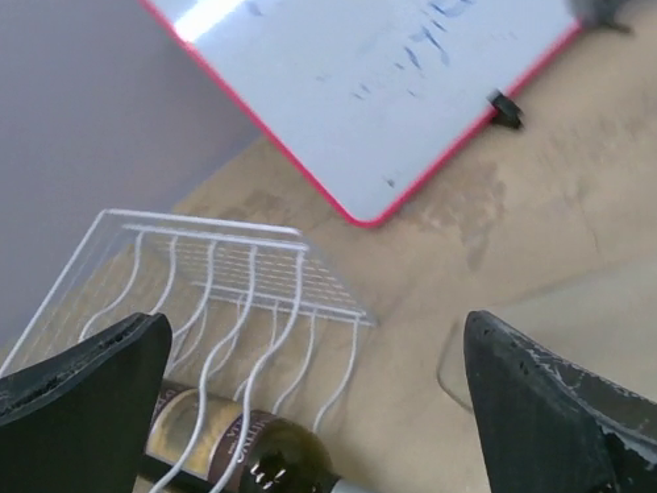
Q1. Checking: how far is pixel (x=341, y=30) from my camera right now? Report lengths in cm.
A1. The picture puts pixel (x=341, y=30) at a depth of 49.4 centimeters.

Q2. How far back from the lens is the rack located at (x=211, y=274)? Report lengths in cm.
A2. The depth of the rack located at (x=211, y=274) is 46.6 centimeters.

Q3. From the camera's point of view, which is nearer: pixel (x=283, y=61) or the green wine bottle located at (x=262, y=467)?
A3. Of pixel (x=283, y=61) and the green wine bottle located at (x=262, y=467), the shallower in depth is the green wine bottle located at (x=262, y=467).

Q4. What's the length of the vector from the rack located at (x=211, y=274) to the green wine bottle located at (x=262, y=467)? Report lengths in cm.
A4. Between the rack located at (x=211, y=274) and the green wine bottle located at (x=262, y=467), the distance is 16.2 centimeters.

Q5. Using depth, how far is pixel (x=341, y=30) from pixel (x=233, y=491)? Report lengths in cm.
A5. The distance from pixel (x=341, y=30) to pixel (x=233, y=491) is 37.6 centimeters.

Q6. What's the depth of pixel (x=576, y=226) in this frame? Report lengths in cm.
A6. Pixel (x=576, y=226) lies at roughly 45.0 centimeters from the camera.

